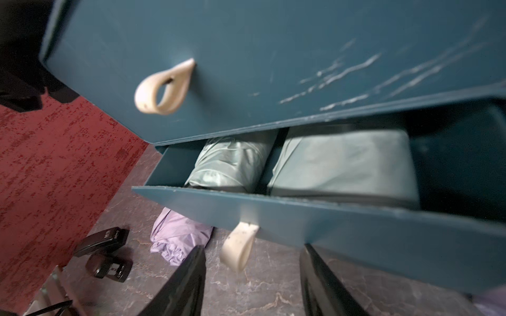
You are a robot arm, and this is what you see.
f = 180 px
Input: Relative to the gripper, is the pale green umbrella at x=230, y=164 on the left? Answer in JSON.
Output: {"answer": true}
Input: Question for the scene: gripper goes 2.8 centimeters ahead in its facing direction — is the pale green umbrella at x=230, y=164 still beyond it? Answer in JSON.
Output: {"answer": true}
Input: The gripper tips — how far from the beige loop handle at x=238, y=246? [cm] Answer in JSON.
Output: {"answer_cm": 0.8}
